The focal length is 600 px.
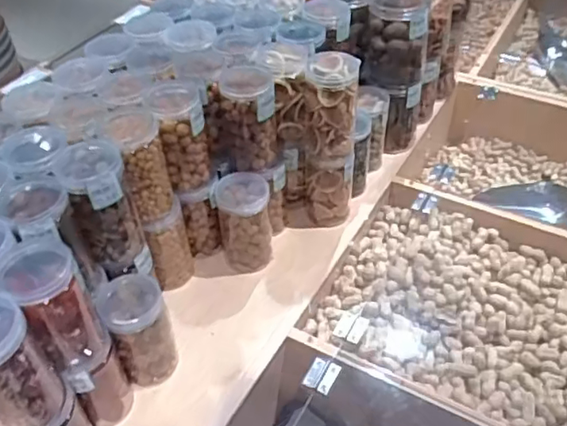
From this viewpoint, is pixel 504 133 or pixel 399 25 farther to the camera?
pixel 504 133

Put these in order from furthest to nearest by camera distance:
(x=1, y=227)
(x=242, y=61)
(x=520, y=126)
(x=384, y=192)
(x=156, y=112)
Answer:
1. (x=520, y=126)
2. (x=384, y=192)
3. (x=242, y=61)
4. (x=156, y=112)
5. (x=1, y=227)

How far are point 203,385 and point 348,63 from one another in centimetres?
41.4

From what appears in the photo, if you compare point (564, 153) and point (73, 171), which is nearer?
point (73, 171)

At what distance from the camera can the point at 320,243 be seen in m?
0.869

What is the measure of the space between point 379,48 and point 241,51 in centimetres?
22.5

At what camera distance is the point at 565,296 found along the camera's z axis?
828mm

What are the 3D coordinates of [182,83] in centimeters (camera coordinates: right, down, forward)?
(-12.1, -15.6, 71.8)

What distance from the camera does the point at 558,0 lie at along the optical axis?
142.4 centimetres

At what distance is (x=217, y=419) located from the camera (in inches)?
25.82

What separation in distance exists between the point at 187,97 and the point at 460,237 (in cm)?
45.2

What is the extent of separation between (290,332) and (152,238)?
202 millimetres

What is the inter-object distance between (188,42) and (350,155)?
261 mm

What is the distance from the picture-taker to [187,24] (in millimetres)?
818

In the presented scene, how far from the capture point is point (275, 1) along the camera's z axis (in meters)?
0.868

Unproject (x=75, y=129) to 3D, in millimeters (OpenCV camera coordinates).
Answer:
(-225, -90, 648)

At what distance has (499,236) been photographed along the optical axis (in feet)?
2.903

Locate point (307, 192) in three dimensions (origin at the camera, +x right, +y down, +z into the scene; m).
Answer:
(0.035, -0.029, 0.864)

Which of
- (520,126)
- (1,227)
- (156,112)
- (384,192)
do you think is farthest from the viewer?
(520,126)

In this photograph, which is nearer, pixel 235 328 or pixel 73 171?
pixel 73 171

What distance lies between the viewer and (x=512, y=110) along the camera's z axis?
1.088m

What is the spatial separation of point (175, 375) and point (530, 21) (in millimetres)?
1205

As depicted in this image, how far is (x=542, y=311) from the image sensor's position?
82.3 centimetres
